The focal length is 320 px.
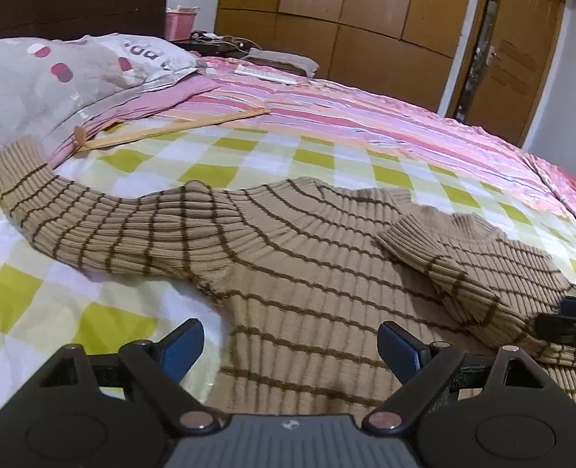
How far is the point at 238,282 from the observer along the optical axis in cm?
20.5

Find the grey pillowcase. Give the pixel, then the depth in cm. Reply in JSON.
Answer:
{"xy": [49, 75], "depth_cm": 30.5}

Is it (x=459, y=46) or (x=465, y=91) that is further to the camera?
(x=465, y=91)

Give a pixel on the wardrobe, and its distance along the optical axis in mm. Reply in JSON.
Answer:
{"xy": [352, 6], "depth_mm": 1705}

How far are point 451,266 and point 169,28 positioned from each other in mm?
1442

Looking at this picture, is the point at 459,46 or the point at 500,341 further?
the point at 459,46

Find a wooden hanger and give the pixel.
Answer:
(170, 130)

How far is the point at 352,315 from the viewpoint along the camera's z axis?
207 millimetres

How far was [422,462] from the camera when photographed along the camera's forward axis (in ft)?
0.14

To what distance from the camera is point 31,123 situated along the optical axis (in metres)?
0.28

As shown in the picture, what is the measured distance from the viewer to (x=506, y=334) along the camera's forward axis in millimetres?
188

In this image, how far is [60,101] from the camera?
0.32 meters

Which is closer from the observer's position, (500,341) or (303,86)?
(500,341)

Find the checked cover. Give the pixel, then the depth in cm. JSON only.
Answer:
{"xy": [49, 307], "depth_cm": 17.8}

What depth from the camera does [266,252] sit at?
23.3 cm

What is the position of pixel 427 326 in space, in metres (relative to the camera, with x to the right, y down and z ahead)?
(0.101, 0.067, 0.211)

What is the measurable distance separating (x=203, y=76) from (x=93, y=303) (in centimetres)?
70.8

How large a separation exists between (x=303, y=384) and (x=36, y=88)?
45.0 cm

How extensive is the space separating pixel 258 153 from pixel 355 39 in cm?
193.3

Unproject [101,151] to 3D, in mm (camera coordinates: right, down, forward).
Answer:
(-234, -106, 347)

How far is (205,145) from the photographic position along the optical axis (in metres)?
0.41
